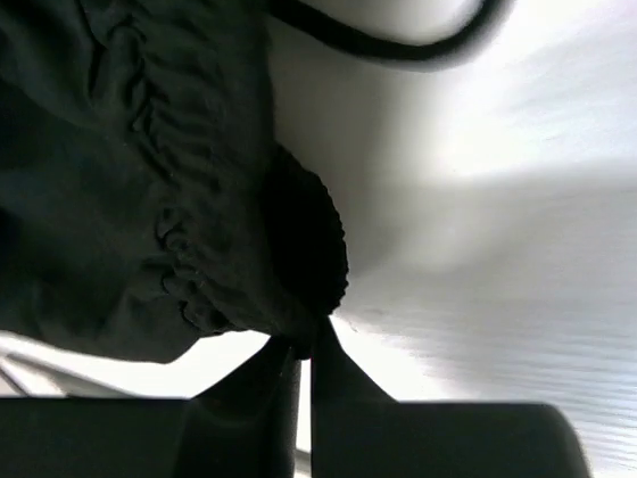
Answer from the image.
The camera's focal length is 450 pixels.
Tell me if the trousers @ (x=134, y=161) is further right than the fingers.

nope

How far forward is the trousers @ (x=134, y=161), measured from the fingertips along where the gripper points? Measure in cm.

3.9

